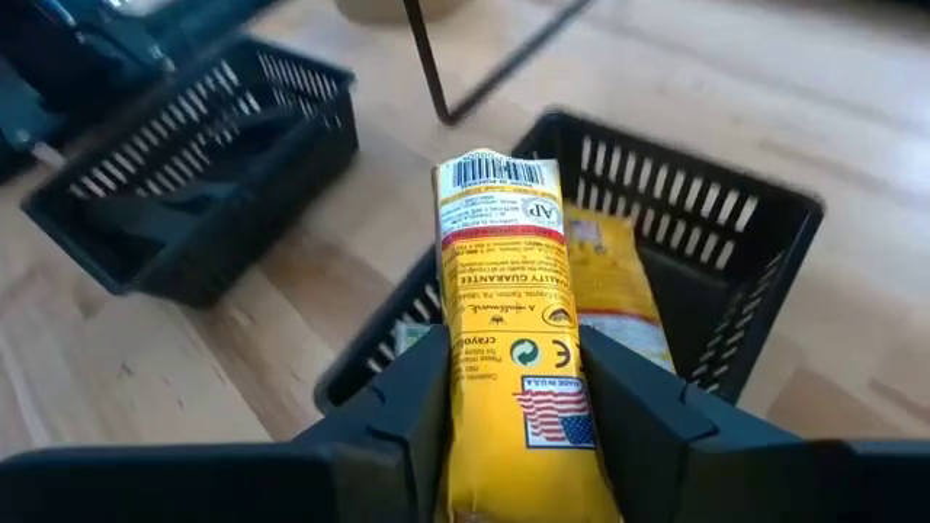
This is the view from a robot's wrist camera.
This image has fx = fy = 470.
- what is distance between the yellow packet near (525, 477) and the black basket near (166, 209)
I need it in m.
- About 0.249 m.
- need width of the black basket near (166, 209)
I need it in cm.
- It measures about 15.5 cm.
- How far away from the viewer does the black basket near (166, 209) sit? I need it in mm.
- About 246 mm from the camera.
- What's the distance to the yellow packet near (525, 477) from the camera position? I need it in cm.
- Its depth is about 7.5 cm.
